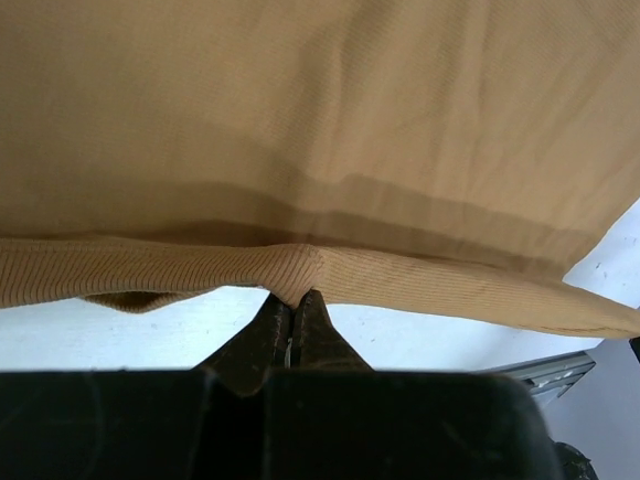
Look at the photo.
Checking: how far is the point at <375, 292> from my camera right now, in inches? about 7.6 inches
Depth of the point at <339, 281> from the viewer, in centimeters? about 17.2 centimeters
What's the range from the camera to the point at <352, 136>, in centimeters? about 18.2 centimeters
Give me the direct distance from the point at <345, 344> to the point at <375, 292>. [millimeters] about 100 millimeters
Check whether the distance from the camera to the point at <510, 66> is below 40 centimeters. yes
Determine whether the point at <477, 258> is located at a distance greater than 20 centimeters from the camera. yes
